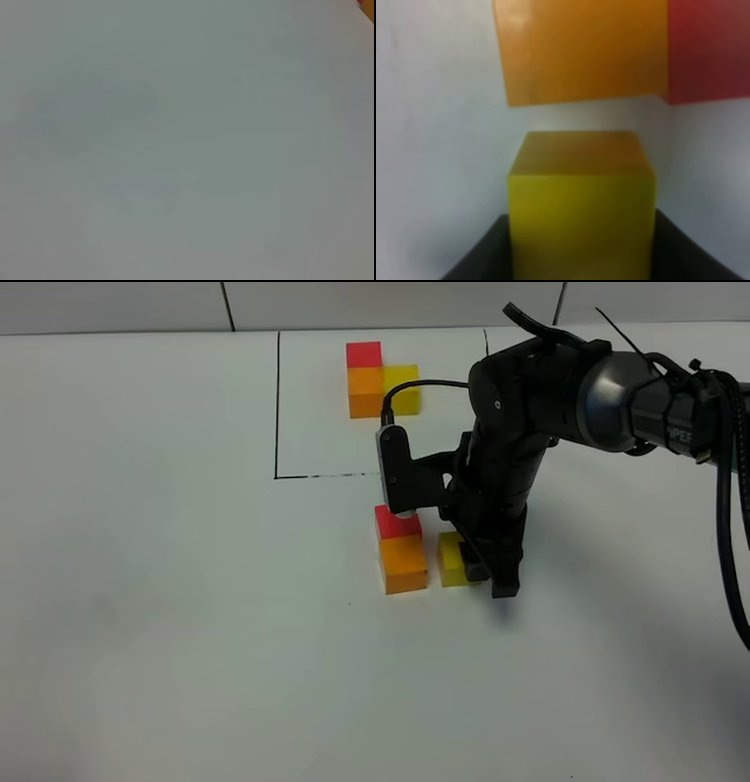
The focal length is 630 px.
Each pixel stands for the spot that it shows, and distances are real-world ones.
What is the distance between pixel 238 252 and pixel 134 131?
106 millimetres

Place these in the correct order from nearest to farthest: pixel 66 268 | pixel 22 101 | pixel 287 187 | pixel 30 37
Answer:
1. pixel 66 268
2. pixel 287 187
3. pixel 22 101
4. pixel 30 37

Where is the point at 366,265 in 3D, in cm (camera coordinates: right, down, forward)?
(10.3, 7.2, 37.5)

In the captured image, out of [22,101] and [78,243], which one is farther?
[22,101]

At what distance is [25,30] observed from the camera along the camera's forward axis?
0.47 m

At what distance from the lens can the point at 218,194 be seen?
1.302 ft

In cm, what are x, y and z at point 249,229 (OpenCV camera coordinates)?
(3.7, 5.3, 38.5)

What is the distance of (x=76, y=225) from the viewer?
381 mm

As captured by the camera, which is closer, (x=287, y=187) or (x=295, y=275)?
(x=295, y=275)

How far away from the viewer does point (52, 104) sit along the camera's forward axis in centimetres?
42.8

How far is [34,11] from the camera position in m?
0.48

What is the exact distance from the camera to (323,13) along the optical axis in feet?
1.61

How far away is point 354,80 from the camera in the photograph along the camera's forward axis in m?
0.45

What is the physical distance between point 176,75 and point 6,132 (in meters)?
0.12

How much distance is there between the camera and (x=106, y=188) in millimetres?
395

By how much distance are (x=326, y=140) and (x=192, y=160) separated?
0.09 metres

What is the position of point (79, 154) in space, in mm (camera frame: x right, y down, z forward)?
(-69, 9, 408)

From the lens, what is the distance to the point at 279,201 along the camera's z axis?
39.6cm

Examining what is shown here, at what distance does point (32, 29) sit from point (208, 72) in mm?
135

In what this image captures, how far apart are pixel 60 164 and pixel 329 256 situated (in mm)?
173

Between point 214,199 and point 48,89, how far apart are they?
140 mm

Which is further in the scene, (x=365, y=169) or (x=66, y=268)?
(x=365, y=169)

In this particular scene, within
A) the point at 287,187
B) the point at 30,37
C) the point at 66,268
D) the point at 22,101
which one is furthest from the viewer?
the point at 30,37
